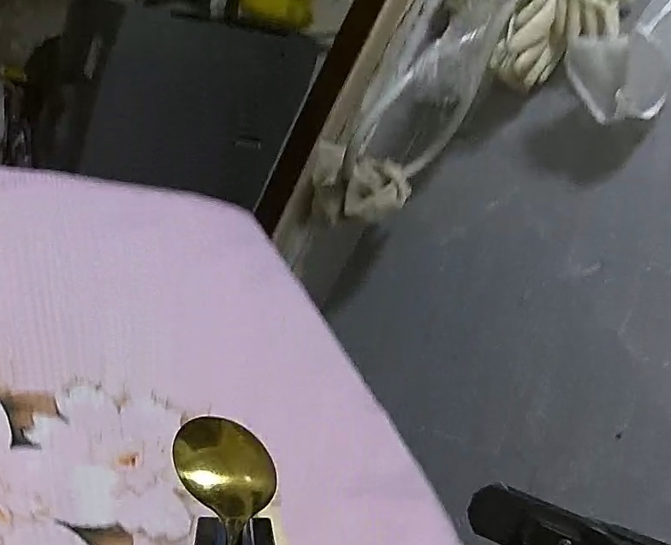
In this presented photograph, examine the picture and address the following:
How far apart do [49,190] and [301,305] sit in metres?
0.23

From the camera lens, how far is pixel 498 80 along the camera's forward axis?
2.612 ft

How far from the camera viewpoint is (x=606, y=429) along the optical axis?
61.8 centimetres

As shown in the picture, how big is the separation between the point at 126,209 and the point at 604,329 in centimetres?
59.5

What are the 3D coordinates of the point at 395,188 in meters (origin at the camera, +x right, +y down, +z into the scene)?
(0.097, -0.134, 0.825)

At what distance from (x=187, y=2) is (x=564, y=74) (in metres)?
0.94

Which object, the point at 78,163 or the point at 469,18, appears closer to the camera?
the point at 469,18

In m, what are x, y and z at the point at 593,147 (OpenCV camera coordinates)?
(0.372, -0.196, 0.683)

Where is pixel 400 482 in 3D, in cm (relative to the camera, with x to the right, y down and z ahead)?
(4.3, 12.4, 30.0)

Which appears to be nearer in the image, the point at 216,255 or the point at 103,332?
the point at 103,332

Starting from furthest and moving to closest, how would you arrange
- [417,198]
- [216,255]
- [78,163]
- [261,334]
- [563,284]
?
[78,163]
[417,198]
[563,284]
[216,255]
[261,334]

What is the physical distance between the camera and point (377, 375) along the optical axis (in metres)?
0.96

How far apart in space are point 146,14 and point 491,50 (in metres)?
0.64

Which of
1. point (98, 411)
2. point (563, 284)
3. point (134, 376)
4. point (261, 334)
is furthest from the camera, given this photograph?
point (563, 284)

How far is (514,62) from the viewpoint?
701 mm

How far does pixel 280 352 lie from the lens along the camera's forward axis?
13.79 inches

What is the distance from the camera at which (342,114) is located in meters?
0.91

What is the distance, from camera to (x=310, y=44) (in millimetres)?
1189

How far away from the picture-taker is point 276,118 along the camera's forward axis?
4.118 ft

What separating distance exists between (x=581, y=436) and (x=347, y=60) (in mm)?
704

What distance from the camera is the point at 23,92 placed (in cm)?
142.5

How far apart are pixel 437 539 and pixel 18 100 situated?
1.70 meters

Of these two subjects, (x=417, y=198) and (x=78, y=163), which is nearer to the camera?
(x=417, y=198)
